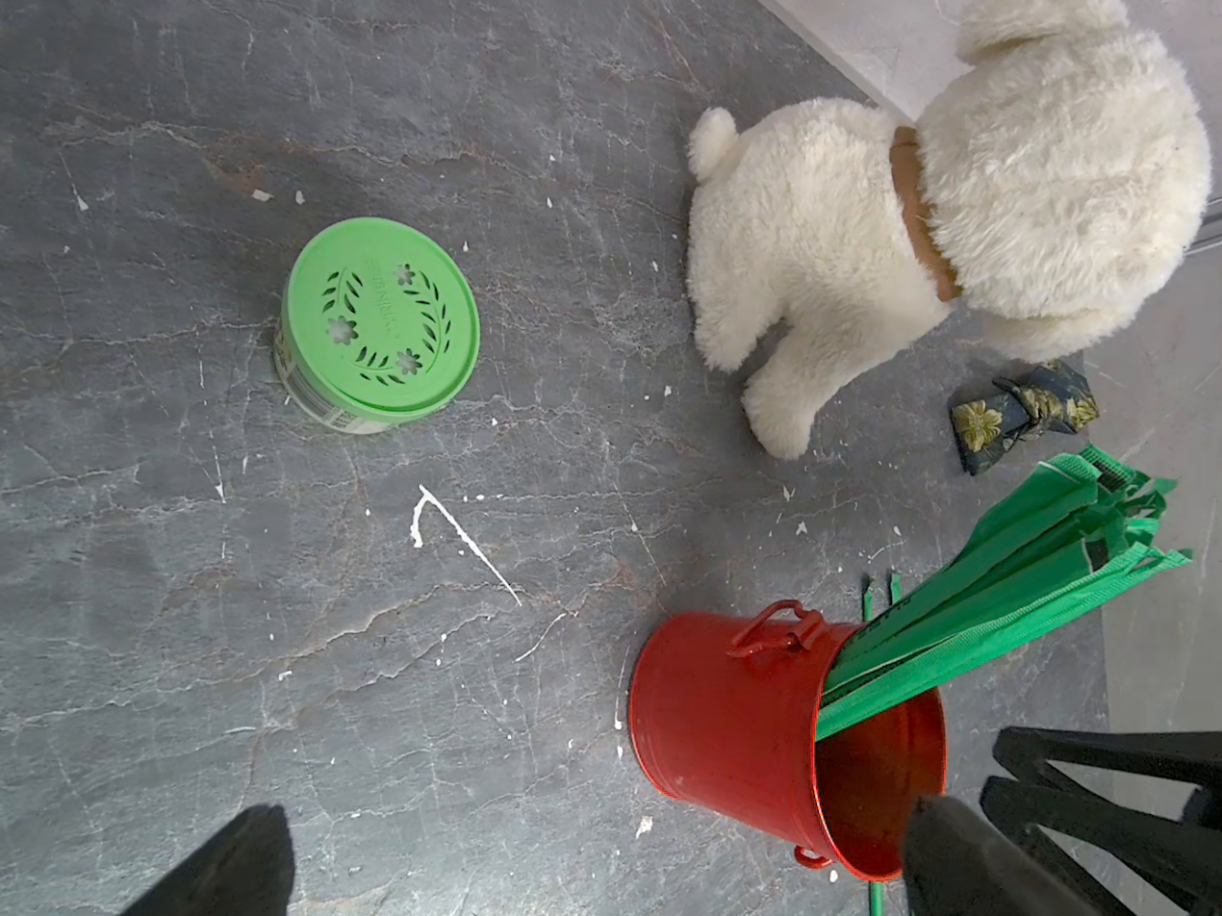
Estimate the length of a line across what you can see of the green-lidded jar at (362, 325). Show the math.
Actual span ≈ 6.8 cm
Opposite edges: (280, 309), (479, 349)
Apparent span = √((479 - 280)² + (349 - 309)²) = 203 px
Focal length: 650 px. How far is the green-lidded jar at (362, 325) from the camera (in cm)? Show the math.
Distance = focal length · actual span / apparent span = 650 · 6.8 / 203 = 21.8 cm
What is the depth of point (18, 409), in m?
0.207
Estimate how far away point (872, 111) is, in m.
0.325
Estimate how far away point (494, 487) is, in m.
0.299
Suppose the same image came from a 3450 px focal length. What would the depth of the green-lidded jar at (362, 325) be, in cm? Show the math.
Distance = focal length · actual span / apparent span = 3450 · 6.8 / 203 = 115.6 cm
